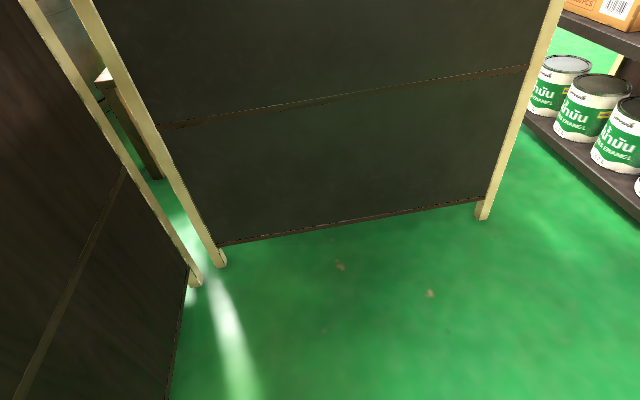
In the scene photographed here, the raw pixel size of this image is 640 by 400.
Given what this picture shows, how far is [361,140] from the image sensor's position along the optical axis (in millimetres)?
859

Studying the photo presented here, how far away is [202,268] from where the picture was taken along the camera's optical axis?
3.705 ft

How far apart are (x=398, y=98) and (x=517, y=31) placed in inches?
11.14

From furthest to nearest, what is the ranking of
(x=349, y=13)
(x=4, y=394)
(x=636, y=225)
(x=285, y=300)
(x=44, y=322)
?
1. (x=636, y=225)
2. (x=285, y=300)
3. (x=349, y=13)
4. (x=44, y=322)
5. (x=4, y=394)

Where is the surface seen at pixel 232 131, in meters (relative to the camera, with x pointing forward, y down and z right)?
(0.788, -0.163, -0.208)

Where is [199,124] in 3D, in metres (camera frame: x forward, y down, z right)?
(0.762, -0.173, -0.277)

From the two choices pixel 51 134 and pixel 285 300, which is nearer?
pixel 51 134

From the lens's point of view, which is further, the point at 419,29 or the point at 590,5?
the point at 590,5

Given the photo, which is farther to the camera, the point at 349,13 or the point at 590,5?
the point at 590,5

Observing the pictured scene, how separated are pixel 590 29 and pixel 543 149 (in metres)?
0.497

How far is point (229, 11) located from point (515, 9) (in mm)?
584

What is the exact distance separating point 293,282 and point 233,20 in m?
0.741

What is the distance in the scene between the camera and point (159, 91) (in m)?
0.700

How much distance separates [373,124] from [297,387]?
686 millimetres

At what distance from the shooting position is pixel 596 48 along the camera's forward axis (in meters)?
2.041

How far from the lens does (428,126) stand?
0.860m

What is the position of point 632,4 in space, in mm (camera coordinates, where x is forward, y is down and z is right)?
(928, -547, 874)

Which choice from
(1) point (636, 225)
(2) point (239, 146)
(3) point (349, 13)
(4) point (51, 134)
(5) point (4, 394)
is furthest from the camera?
(1) point (636, 225)

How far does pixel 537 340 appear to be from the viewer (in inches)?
33.64

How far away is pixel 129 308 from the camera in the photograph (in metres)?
0.662

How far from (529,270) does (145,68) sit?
1141 millimetres

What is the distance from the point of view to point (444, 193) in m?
1.040

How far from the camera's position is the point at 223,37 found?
64.8 cm
